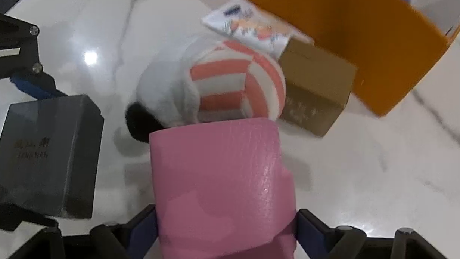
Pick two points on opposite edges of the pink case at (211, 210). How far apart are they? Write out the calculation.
Actual span ≈ 6.2 cm
Edges: (157, 215), (295, 203)
Apparent span = √((295 − 157)² + (215 − 203)²) = 139 px
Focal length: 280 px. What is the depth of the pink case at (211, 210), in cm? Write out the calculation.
Depth = focal length × actual span ÷ apparent span = 280 × 6.2 ÷ 139 = 12.5 cm
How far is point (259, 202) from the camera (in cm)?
11.4
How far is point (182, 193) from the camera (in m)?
0.12
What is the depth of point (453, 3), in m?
0.24
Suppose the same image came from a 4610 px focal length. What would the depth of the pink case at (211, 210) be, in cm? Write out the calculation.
Depth = focal length × actual span ÷ apparent span = 4610 × 6.2 ÷ 139 = 205.6 cm
